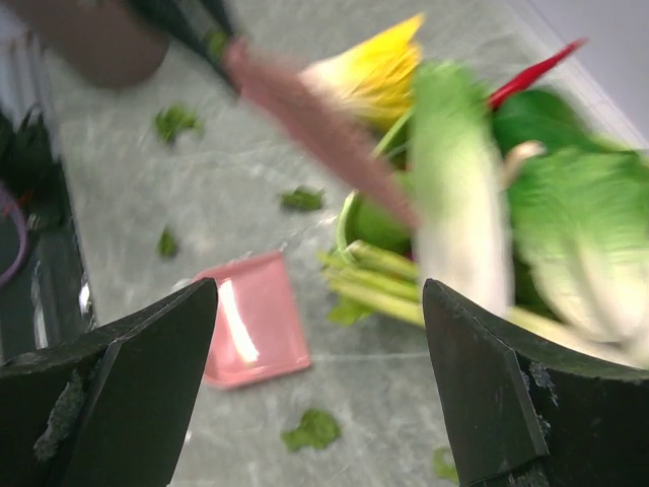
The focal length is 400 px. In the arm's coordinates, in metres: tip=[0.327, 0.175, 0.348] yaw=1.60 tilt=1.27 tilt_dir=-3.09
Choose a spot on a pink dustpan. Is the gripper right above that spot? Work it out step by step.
Pink dustpan: pixel (255, 320)
Where the gripper would land: (352, 369)
Gap right in the image ≈ -0.116 m
Gap up in the image ≈ 0.057 m
Image right, in the arm's axes = (cos(yaw), sin(yaw)) = (cos(1.60), sin(1.60)) = (-0.029, 1.000)
Image up, in the arm's axes = (-sin(yaw), cos(yaw)) = (-1.000, -0.029)
Move = gap right × image right + gap up × image up = -0.116 × (-0.029, 1.000) + 0.057 × (-1.000, -0.029) = (-0.054, -0.118) m
Target = tip + move = (0.327, 0.175) + (-0.054, -0.118) = (0.273, 0.057) m
Distance to move = √((-0.054)² + (-0.118)²) = 0.130 m
Lined up (within 0.02 m)? 0.130 ≥ 0.02, so no
